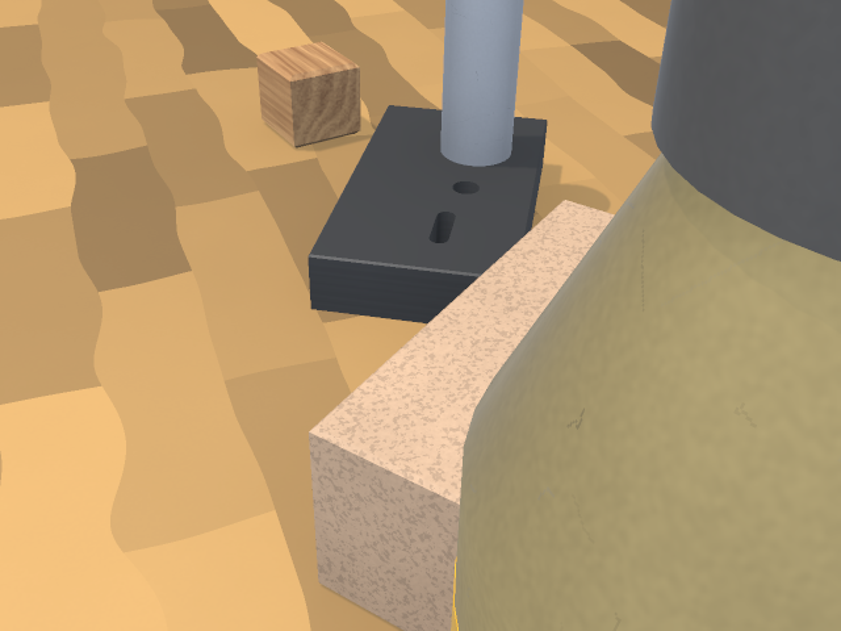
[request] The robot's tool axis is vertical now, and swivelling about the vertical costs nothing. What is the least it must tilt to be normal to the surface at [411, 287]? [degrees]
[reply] 90
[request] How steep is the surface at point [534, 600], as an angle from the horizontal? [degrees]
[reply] 66
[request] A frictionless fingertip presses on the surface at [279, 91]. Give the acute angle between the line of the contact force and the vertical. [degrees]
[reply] 90
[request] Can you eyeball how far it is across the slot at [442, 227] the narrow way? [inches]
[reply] 0.2
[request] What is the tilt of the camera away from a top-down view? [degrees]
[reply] 54
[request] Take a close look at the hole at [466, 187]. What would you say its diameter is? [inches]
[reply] 0.3
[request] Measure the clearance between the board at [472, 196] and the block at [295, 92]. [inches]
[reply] 0.6
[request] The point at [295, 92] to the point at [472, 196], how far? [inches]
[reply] 3.2
